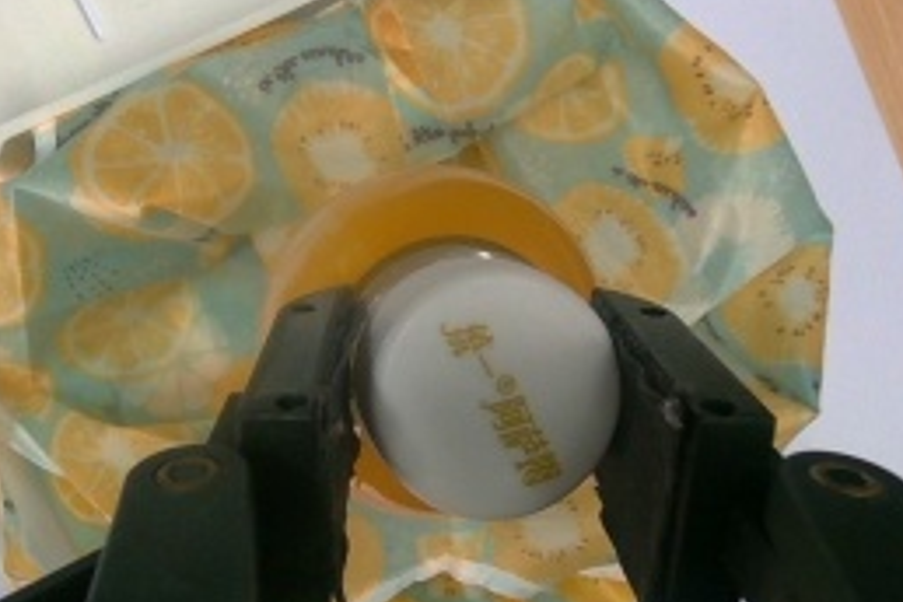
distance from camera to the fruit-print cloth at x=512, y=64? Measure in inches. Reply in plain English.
In camera coordinates, the fruit-print cloth at x=512, y=64 has a depth of 9.4 inches.
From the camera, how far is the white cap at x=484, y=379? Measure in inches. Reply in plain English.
The z-distance from the camera to the white cap at x=484, y=379 is 3.6 inches.
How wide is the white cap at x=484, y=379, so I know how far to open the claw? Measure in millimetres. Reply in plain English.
The white cap at x=484, y=379 is approximately 31 millimetres in width.
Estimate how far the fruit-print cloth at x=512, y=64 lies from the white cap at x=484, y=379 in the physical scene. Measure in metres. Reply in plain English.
Between the white cap at x=484, y=379 and the fruit-print cloth at x=512, y=64, the distance is 0.175 metres.
